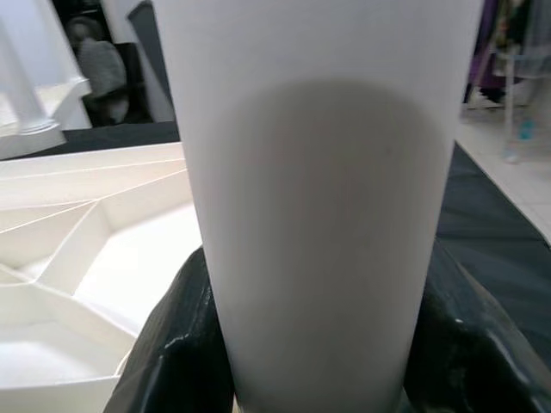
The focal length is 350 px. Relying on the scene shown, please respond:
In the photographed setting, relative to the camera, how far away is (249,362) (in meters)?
0.060

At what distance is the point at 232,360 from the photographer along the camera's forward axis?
0.064 meters

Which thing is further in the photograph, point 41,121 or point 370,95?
point 41,121

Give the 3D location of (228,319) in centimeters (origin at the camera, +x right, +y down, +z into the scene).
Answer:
(-0.8, 2.0, 5.9)

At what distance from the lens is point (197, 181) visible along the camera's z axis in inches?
2.26

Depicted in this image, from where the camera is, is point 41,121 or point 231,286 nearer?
point 231,286

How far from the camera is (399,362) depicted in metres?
0.061

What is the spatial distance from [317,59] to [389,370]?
54 millimetres

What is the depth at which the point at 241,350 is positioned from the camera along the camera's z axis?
60 mm

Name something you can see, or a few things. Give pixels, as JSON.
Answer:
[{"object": "leg", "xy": [318, 198]}]

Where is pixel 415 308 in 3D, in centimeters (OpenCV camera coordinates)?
(2.4, 1.8, 5.9)

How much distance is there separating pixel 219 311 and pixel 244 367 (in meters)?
0.012

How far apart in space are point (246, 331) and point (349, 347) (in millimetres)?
17

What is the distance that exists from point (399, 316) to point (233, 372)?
33mm

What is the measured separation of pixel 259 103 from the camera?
54 millimetres

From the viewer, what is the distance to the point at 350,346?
5.6cm

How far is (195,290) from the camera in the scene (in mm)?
63
